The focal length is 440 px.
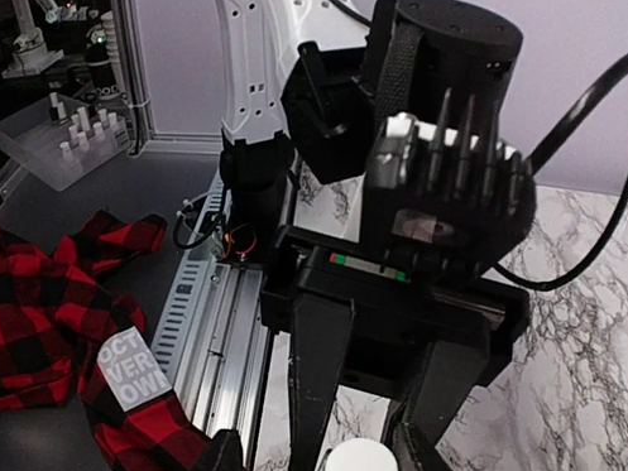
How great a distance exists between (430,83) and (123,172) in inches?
25.26

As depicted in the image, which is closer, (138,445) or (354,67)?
(354,67)

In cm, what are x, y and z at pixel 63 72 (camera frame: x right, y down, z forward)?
(-69.1, -44.7, 100.9)

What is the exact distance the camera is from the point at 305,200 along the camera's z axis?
2.118 ft

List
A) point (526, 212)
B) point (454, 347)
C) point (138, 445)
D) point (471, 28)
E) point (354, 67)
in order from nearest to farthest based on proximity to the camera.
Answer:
point (526, 212) < point (454, 347) < point (471, 28) < point (354, 67) < point (138, 445)

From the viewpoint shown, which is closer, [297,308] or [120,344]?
[297,308]

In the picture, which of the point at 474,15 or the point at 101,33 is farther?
the point at 101,33

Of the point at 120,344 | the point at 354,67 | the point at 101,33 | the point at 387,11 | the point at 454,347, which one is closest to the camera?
the point at 454,347

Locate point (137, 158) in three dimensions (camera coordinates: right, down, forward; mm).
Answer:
(-311, -135, 718)

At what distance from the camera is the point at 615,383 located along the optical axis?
1.386 ft

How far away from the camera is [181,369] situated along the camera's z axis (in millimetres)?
434

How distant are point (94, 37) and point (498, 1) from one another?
36.77 inches

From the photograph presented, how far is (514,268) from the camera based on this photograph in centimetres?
56.2

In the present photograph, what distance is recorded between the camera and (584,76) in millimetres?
634

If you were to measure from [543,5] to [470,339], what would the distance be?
67.1 centimetres

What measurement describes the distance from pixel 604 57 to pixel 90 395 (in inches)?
34.99

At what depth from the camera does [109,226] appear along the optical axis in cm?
55.7

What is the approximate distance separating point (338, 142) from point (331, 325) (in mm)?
134

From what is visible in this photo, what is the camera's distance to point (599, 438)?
372 mm

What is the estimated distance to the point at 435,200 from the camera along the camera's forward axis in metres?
0.078

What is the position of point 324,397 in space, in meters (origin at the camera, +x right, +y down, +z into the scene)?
(0.003, 0.048, 0.125)

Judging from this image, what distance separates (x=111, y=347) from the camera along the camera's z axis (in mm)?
365

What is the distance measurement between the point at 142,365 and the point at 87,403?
69 millimetres
